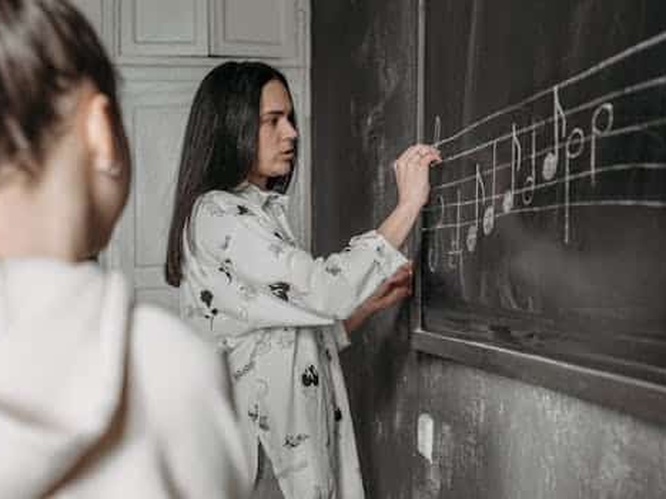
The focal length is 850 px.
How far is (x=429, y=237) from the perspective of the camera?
1.73m

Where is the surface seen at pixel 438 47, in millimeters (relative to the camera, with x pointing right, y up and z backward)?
(210, 402, -1707)

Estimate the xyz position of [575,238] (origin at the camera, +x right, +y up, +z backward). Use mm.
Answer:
(288, 13, -1021)

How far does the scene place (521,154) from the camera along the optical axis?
1.22 m

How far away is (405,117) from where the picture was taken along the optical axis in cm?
204

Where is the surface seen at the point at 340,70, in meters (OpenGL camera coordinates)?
(0.02, 0.62, -2.96)

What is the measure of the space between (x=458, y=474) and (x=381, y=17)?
1235 millimetres

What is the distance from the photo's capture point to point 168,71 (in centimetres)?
360

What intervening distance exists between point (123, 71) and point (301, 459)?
2.39 meters

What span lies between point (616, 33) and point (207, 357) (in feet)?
1.99

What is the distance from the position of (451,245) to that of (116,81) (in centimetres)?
99

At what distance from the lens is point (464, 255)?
1494 mm

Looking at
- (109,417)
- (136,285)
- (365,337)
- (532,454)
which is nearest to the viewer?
(109,417)

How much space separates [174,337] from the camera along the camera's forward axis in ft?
1.97

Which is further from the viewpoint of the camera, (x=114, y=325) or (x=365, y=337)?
(x=365, y=337)

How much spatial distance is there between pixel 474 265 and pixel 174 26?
252 cm

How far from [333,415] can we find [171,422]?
1199 millimetres

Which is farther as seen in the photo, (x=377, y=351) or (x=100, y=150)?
(x=377, y=351)

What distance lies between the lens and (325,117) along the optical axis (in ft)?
10.6

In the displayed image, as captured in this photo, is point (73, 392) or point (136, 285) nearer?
point (73, 392)

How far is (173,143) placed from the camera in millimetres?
3648

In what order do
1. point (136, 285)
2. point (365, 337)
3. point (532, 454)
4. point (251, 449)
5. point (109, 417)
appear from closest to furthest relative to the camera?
point (109, 417), point (532, 454), point (251, 449), point (365, 337), point (136, 285)

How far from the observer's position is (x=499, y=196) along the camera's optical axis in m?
1.31
